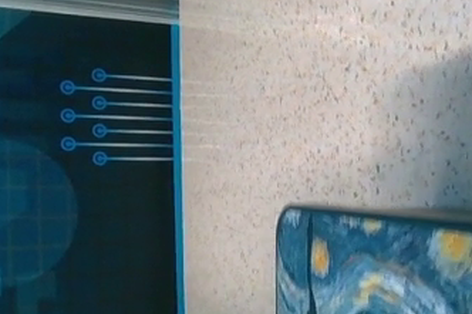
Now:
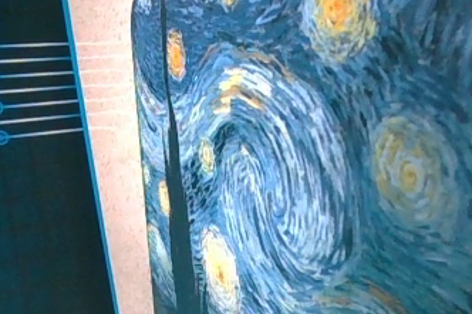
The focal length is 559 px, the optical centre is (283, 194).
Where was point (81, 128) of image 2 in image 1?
[172, 158]
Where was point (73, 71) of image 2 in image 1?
[172, 105]
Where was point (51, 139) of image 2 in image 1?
[143, 165]
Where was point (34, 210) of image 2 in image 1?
[119, 229]
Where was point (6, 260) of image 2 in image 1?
[87, 272]
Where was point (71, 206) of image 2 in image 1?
[153, 230]
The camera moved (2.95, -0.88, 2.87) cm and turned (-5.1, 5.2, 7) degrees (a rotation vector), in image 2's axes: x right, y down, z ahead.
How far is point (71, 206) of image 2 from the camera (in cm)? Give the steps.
Match in image 1: (153, 230)
Lens distortion: small
Without the rotation = (153, 230) rotated by (5.1, -5.2, -7) degrees = (101, 200)
Parallax in x = 101 − 71 = 30 px
Pixels from centre = 101 − 283 = -182 px
Depth = (focal length × move right − pixels from centre × move ahead) / parallax = (559 × 2.95 − (-182) × 2.87) / 30 = (1649.05 − (-522.34)) / 30 = 2171.39 / 30 = 72.4 cm
